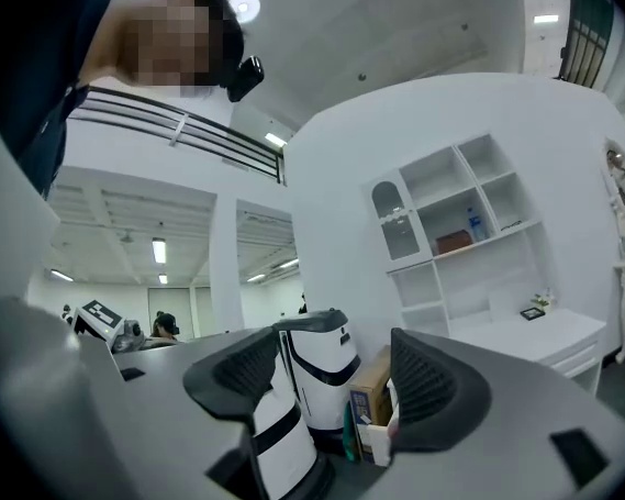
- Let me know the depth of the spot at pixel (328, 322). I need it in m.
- 1.230 m, roughly.
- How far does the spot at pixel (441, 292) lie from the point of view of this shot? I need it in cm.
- Approximately 80.5 cm.
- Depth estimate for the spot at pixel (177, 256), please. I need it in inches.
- 142.6 in from the camera.
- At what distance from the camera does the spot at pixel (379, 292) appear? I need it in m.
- The spot at pixel (379, 292) sits about 1.411 m away.
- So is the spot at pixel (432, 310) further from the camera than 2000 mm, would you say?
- No.
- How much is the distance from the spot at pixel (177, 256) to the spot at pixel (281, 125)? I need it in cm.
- Straight line: 447.2 cm.
